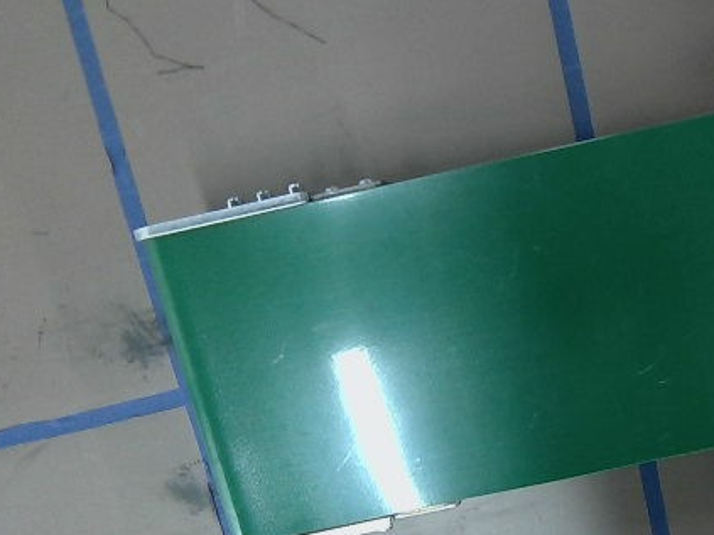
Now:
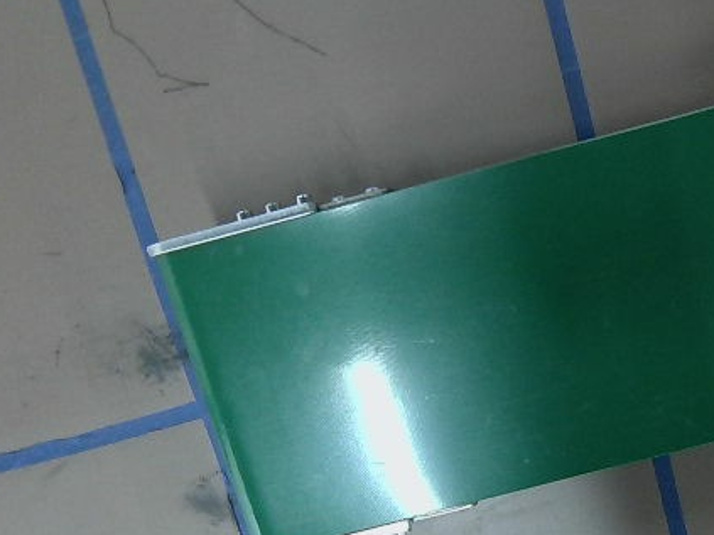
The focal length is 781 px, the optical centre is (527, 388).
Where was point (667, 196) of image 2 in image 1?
[664, 201]
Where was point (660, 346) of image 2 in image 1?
[651, 352]
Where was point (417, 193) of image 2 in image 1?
[412, 187]
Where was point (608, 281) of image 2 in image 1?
[601, 283]
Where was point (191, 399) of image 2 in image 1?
[175, 386]
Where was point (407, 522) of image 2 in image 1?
[389, 519]
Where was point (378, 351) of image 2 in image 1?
[369, 344]
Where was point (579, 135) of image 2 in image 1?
[578, 135]
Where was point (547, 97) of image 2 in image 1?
[547, 95]
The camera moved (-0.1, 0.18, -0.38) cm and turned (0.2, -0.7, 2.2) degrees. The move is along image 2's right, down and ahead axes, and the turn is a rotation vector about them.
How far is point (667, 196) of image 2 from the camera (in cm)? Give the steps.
In image 1: (664, 201)
Lens distortion: small
With the camera's turn undone = (664, 201) rotated by (-0.2, 0.7, -2.2) degrees = (666, 198)
Parallax in y = 198 - 196 = 2 px, too small to triangulate
Depth ≈ 35.8 cm
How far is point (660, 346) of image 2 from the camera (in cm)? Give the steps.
In image 1: (651, 352)
Lens distortion: small
With the camera's turn undone = (651, 352) rotated by (-0.2, 0.7, -2.2) degrees = (659, 350)
Parallax in y = 350 - 346 = 4 px, too small to triangulate
Depth ≈ 36.8 cm
